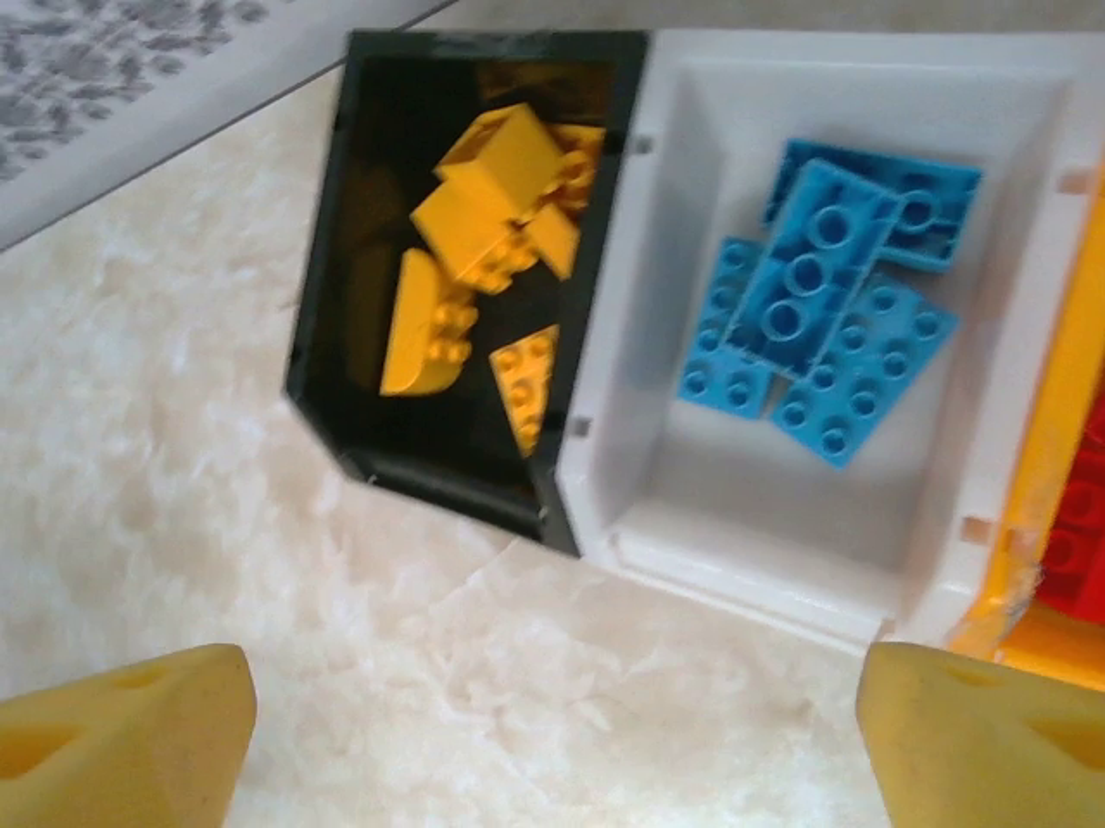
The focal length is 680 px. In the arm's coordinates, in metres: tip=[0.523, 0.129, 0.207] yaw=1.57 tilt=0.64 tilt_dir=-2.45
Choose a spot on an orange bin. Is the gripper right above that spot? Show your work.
Orange bin: pixel (1045, 395)
Spot straight below the gripper: (762, 523)
Offset right in the picture ≈ 0.079 m
Offset up in the picture ≈ 0.043 m
Picture right, in the arm's axes = (cos(yaw), sin(yaw)) = (cos(1.57), sin(1.57)) = (0.001, 1.000)
Picture up, in the arm's axes = (-sin(yaw), cos(yaw)) = (-1.000, 0.001)
Move = offset right × picture right + offset up × picture up = 0.079 × (0.001, 1.000) + 0.043 × (-1.000, 0.001) = (-0.043, 0.079) m
Target = tip + move = (0.523, 0.129) + (-0.043, 0.079) = (0.480, 0.208) m
Distance to move = √((-0.043)² + 0.079²) = 0.090 m
Lined up (within 0.02 m)? 0.090 ≥ 0.02, so no
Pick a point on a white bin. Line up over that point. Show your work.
White bin: pixel (727, 483)
Spot straight below the gripper: (762, 523)
Offset right in the picture ≈ -0.013 m
Offset up in the picture ≈ 0.015 m
Picture right, in the arm's axes = (cos(yaw), sin(yaw)) = (cos(1.57), sin(1.57)) = (0.001, 1.000)
Picture up, in the arm's axes = (-sin(yaw), cos(yaw)) = (-1.000, 0.001)
Move = offset right × picture right + offset up × picture up = -0.013 × (0.001, 1.000) + 0.015 × (-1.000, 0.001) = (-0.015, -0.013) m
Target = tip + move = (0.523, 0.129) + (-0.015, -0.013) = (0.508, 0.116) m
Distance to move = √((-0.015)² + (-0.013)²) = 0.01985 m
Lined up to begin with (within 0.02 m)? 0.01985 < 0.02, so yes
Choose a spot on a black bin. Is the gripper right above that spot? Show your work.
Black bin: pixel (370, 188)
Spot straight below the gripper: (762, 523)
Offset right in the picture ≈ -0.139 m
Offset up in the picture ≈ 0.134 m
Picture right, in the arm's axes = (cos(yaw), sin(yaw)) = (cos(1.57), sin(1.57)) = (0.001, 1.000)
Picture up, in the arm's axes = (-sin(yaw), cos(yaw)) = (-1.000, 0.001)
Move = offset right × picture right + offset up × picture up = -0.139 × (0.001, 1.000) + 0.134 × (-1.000, 0.001) = (-0.134, -0.139) m
Target = tip + move = (0.523, 0.129) + (-0.134, -0.139) = (0.389, -0.010) m
Distance to move = √((-0.134)² + (-0.139)²) = 0.193 m
Lined up (within 0.02 m)? 0.193 ≥ 0.02, so no
